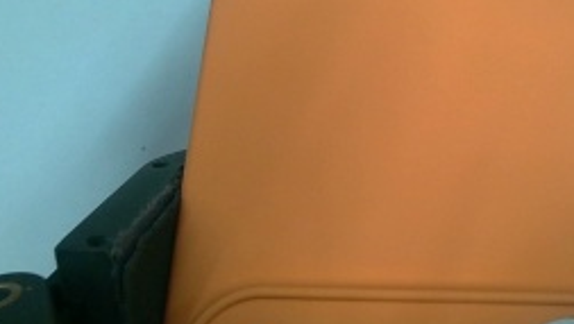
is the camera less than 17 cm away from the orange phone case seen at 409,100 yes
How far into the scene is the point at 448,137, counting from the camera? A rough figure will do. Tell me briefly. Looks like 7 cm.
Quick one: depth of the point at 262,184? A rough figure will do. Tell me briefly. Its depth is about 7 cm.
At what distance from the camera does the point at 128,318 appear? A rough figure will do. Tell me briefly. It's about 6 cm away.
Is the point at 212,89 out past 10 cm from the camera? no
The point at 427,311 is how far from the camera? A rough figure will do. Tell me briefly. 7 cm.
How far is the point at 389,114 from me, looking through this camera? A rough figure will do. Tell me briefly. Depth: 8 cm.
